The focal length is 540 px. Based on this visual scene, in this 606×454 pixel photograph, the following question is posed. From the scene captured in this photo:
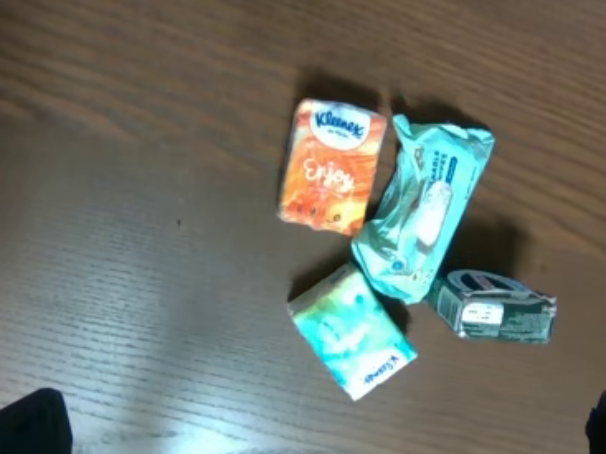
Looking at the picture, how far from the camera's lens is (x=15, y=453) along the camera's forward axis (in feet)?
0.28

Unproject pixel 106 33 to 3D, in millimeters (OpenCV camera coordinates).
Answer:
(-113, -111, 313)

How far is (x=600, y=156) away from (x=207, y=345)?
304 millimetres

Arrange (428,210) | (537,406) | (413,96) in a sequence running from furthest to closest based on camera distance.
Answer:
1. (537,406)
2. (413,96)
3. (428,210)

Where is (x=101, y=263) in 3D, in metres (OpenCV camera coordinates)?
(-0.124, 0.022, 0.335)

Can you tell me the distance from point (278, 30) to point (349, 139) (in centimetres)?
8.1

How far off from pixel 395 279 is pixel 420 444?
0.15 metres

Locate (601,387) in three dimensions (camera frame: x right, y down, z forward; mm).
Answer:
(235, 126, 409)

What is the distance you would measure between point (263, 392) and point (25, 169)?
0.20m

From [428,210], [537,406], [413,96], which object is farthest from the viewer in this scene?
[537,406]

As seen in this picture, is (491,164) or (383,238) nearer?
(383,238)

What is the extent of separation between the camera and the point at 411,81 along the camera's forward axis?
1.131 feet

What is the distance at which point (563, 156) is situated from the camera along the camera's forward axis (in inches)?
14.54

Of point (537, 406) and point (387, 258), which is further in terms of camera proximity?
point (537, 406)

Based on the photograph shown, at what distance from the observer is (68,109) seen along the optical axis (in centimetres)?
31.7

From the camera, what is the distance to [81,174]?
0.32 m

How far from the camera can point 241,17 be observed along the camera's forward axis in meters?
0.32

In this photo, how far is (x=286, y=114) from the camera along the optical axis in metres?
0.34

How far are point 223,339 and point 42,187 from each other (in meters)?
0.14

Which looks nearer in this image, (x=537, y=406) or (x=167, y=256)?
(x=167, y=256)

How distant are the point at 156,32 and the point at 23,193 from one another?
0.12 meters

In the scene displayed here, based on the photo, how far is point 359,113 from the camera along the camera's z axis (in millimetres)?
315

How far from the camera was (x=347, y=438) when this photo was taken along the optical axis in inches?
15.04
